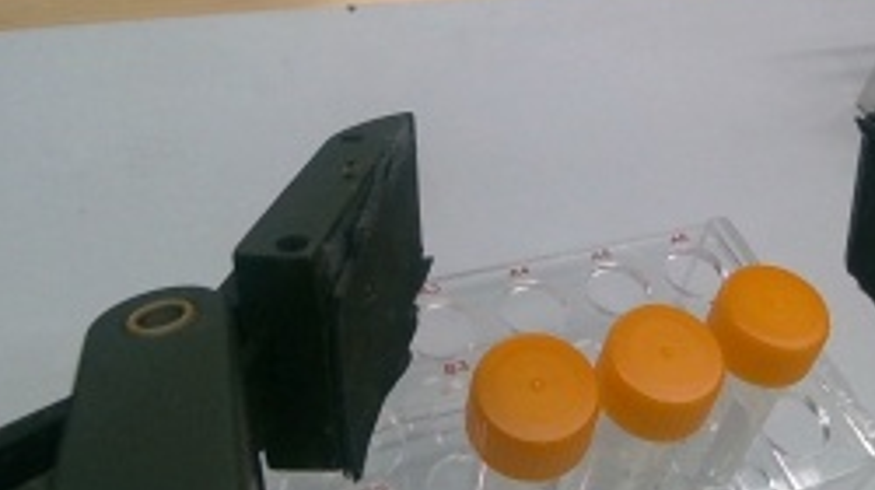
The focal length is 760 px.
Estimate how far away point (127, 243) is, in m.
0.273
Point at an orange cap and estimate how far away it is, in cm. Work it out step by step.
Position in the image: (530, 393)
Endpoints: (520, 479), (544, 337)
Apparent size = sqrt((544 - 520)**2 + (479 - 337)**2) = 144 px
True size ~ 2.2 cm
Depth = focal length * true size / apparent size = 760 * 2.2 / 144 = 11.6 cm
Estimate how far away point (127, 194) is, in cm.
29.1
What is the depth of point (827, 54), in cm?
44.3
